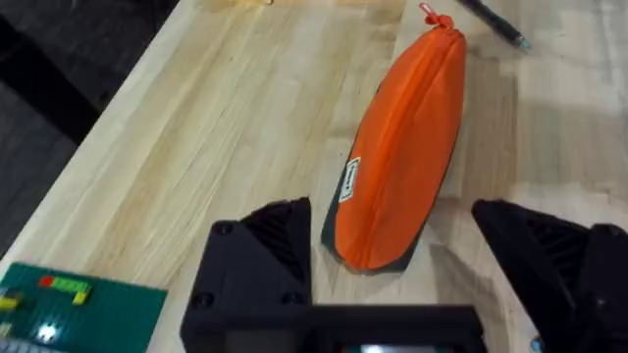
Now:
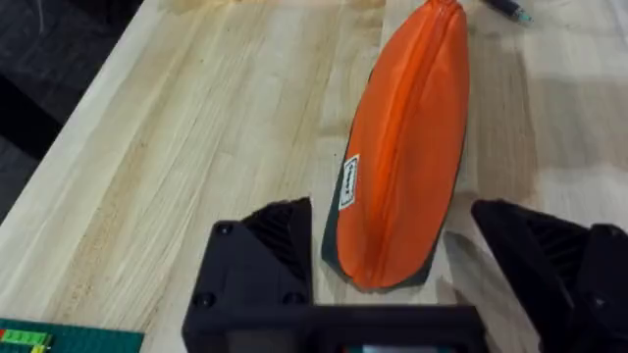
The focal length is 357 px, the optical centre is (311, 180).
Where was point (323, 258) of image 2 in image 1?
[322, 242]
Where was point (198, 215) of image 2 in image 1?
[219, 196]
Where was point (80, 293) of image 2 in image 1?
[116, 253]
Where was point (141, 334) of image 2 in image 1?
[165, 291]
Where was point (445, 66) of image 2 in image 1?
[440, 89]
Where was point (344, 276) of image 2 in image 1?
[338, 257]
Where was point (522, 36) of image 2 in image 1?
[520, 62]
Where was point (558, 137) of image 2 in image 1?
[538, 157]
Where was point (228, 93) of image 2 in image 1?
[251, 91]
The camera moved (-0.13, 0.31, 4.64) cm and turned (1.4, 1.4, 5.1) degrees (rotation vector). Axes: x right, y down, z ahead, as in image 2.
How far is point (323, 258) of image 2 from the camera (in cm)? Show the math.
In image 1: (322, 242)
Lens distortion: small
Corrected for the turn = (322, 242) rotated by (-1.4, -1.4, -5.1) degrees = (319, 250)
Parallax in y = 250 - 258 = -8 px, too small to triangulate
Estimated depth ≈ 26.3 cm
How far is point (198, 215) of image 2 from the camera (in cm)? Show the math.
In image 1: (219, 196)
Lens distortion: small
Corrected for the turn = (219, 196) rotated by (-1.4, -1.4, -5.1) degrees = (212, 213)
Parallax in x = 212 - 198 = 14 px
Pixels from centre = 212 - 311 = -99 px
Depth = (focal length · move right - pixels from centre · move ahead) / parallax = (357 · (-0.13) - (-99) · 4.64) / 14 = (-46.41 - (-459.36)) / 14 = 412.95 / 14 = 29.5 cm
